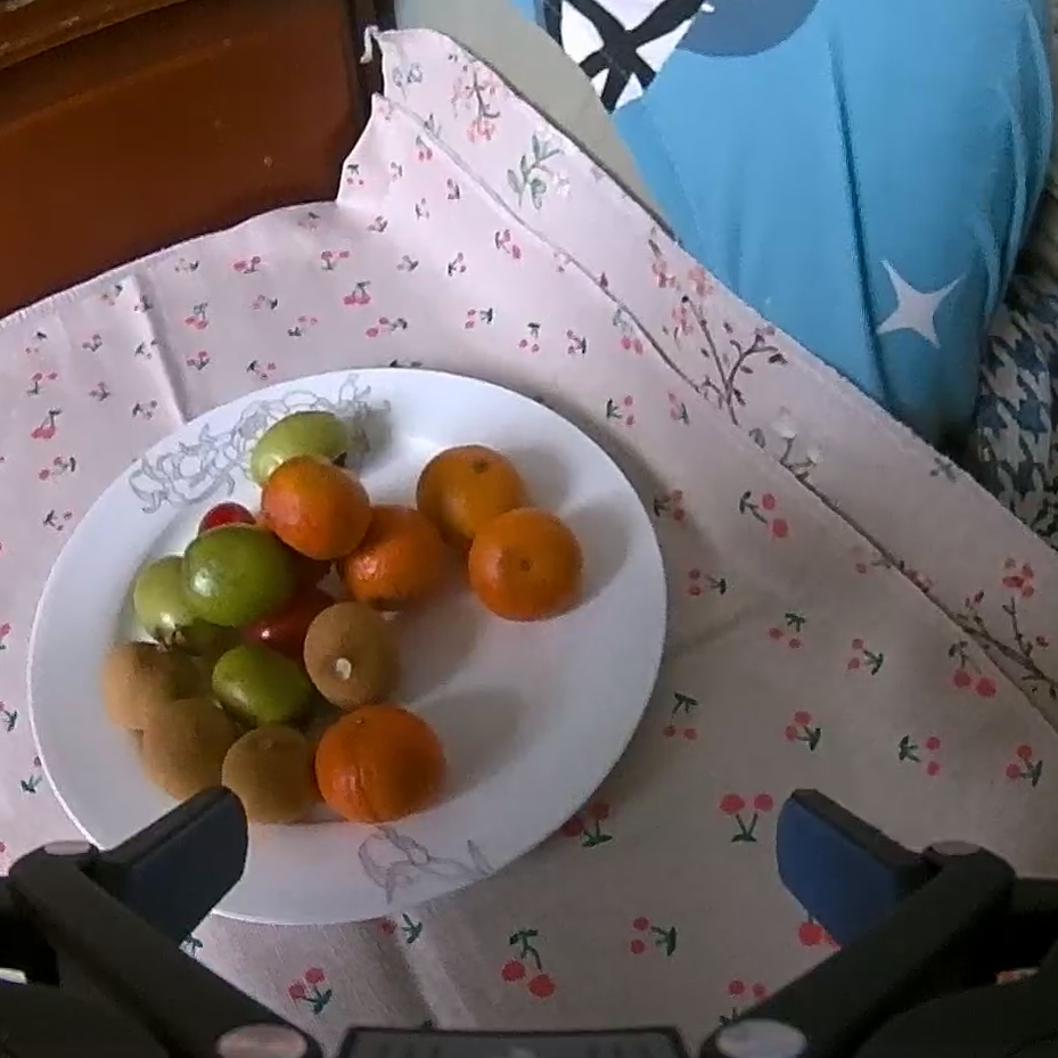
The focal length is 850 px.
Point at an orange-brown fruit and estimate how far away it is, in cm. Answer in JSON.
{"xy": [379, 760], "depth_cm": 21.0}
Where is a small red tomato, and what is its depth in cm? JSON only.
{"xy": [284, 631], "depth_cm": 24.8}
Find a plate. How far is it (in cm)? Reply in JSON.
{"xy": [531, 708], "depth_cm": 24.1}
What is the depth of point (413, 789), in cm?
21.2
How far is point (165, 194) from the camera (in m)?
0.380
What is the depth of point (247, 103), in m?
0.361
